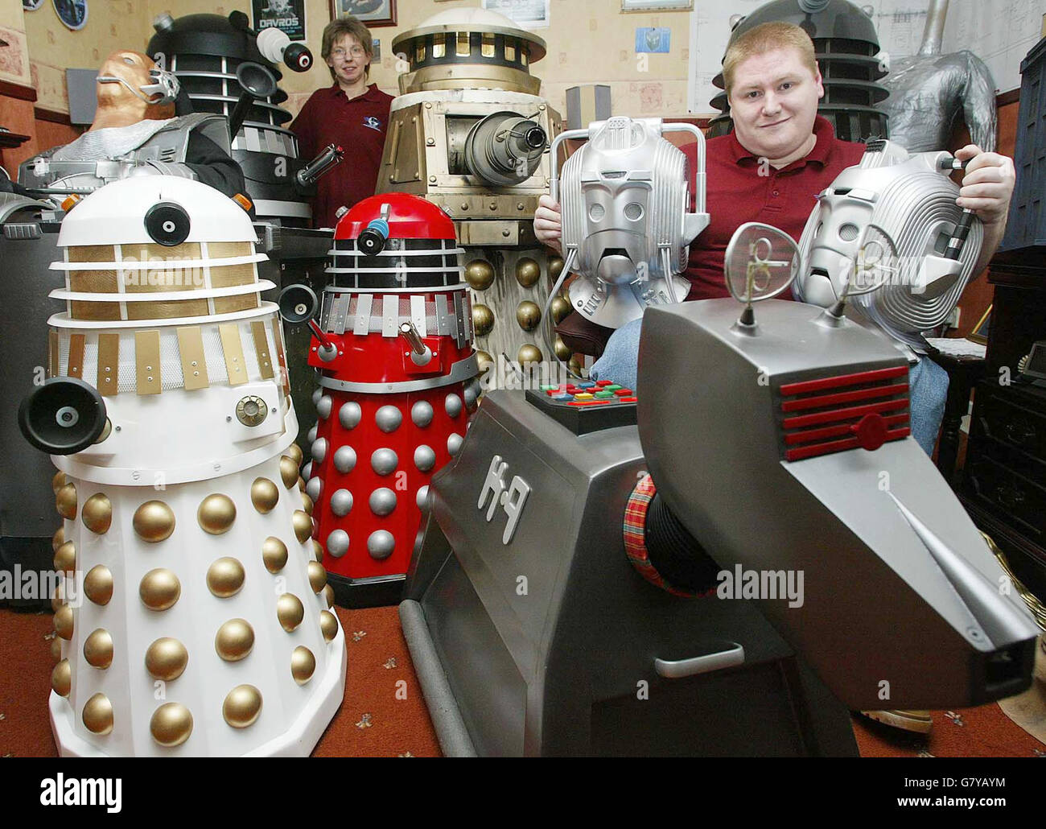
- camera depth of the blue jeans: 5.5 feet
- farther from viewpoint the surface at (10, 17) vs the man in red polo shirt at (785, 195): the surface at (10, 17)
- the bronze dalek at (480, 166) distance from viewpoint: 7.5 feet
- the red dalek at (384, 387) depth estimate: 6.3 feet
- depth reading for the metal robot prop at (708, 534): 3.4 feet
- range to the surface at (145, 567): 4.5 feet
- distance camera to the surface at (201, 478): 4.5 feet
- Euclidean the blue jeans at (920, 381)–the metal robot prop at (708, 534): 2.7 feet
